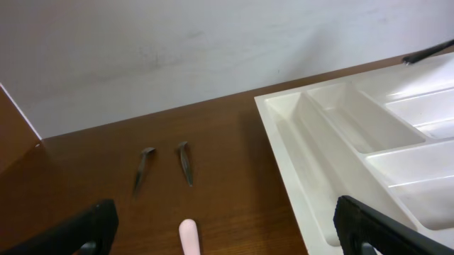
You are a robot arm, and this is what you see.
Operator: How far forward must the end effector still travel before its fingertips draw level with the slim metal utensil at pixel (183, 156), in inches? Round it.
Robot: 11 in
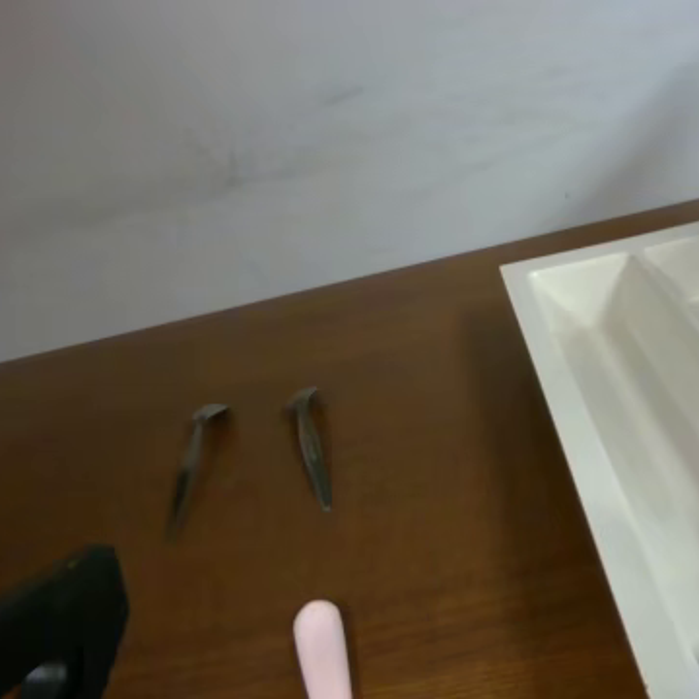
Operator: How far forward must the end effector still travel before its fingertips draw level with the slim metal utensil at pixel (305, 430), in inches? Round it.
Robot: 11 in
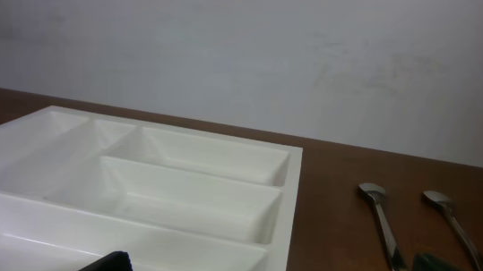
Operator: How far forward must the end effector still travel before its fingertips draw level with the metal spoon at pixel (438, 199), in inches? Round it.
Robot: 13 in
